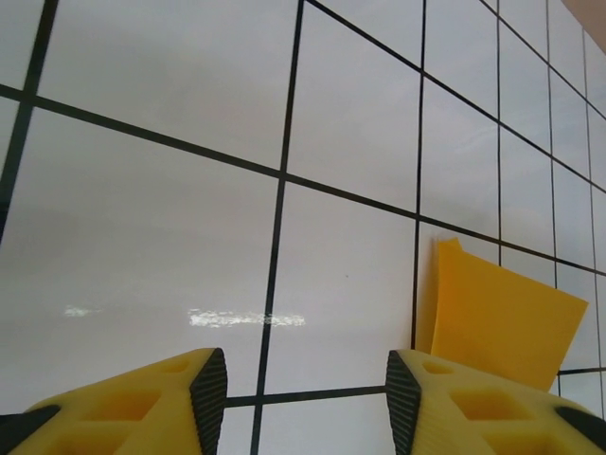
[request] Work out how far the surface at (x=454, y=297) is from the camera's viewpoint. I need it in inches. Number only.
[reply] 9.3
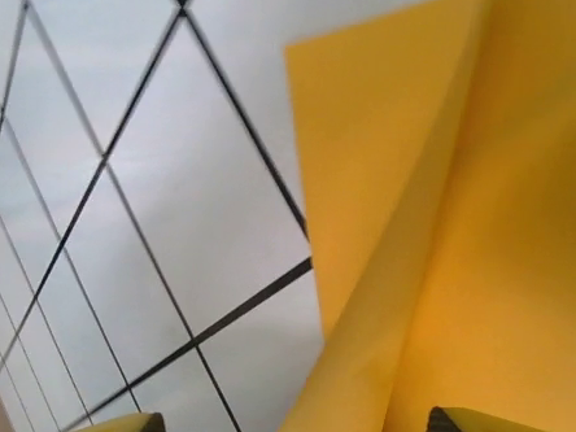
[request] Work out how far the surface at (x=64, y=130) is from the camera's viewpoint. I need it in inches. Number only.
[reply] 11.0
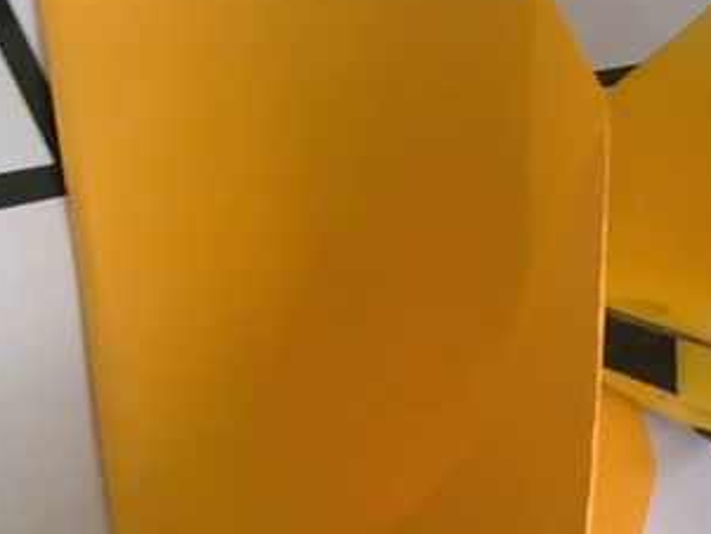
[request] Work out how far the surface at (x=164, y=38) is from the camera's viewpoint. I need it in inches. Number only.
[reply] 5.1
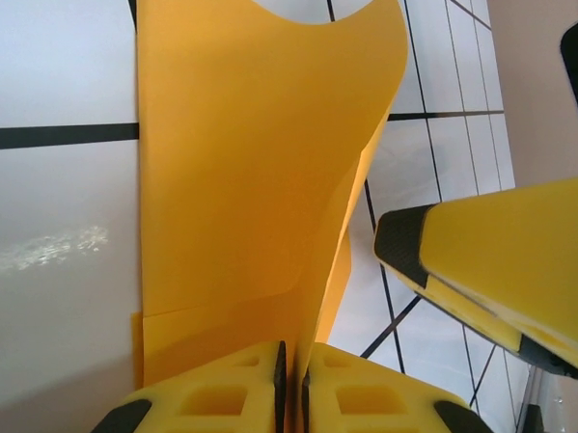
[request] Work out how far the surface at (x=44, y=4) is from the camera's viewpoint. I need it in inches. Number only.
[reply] 3.1
